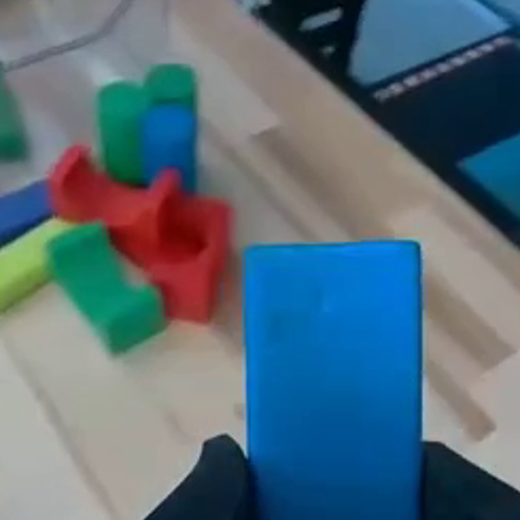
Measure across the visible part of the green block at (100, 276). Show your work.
Real size ~ 6.4 cm
Endpoints: (68, 234), (146, 337)
Size in pixels = sqrt((146 - 68)**2 + (337 - 234)**2) = 129 px
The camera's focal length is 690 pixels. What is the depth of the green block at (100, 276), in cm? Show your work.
Depth = focal length * real size / size in pixels = 690 * 6.4 / 129 = 34.2 cm
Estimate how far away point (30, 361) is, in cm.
33.3
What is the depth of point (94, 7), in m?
0.502
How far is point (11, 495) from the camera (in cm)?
29.6
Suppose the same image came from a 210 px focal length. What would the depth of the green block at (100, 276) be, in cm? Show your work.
Depth = focal length * real size / size in pixels = 210 * 6.4 / 129 = 10.4 cm
